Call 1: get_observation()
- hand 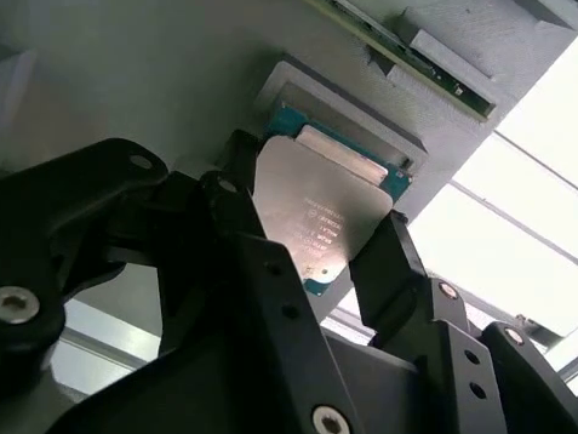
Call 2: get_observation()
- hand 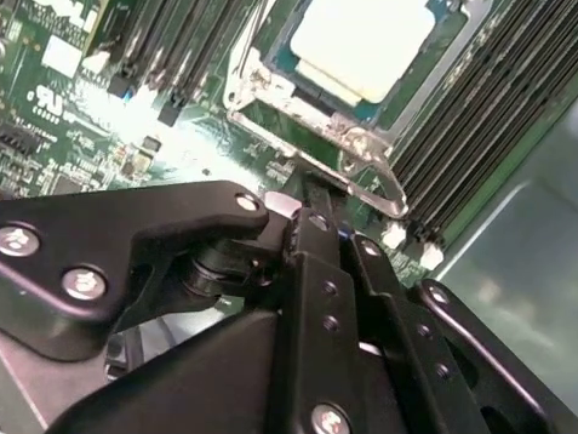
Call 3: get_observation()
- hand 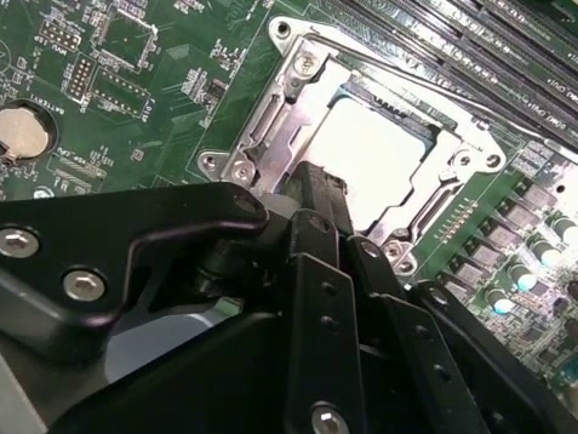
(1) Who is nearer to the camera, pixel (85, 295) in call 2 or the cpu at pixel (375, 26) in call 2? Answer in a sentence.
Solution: It's pixel (85, 295) in call 2.
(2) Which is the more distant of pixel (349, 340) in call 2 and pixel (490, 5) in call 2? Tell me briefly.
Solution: Looks like pixel (490, 5) in call 2.
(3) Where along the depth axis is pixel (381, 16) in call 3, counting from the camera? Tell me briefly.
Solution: Close to 16.3 cm.
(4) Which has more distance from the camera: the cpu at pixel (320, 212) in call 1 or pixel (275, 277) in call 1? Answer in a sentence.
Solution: I think the cpu at pixel (320, 212) in call 1.
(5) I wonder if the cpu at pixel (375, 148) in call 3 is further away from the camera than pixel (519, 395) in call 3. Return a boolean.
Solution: True
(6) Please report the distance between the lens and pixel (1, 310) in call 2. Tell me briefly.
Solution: About 6.4 cm.
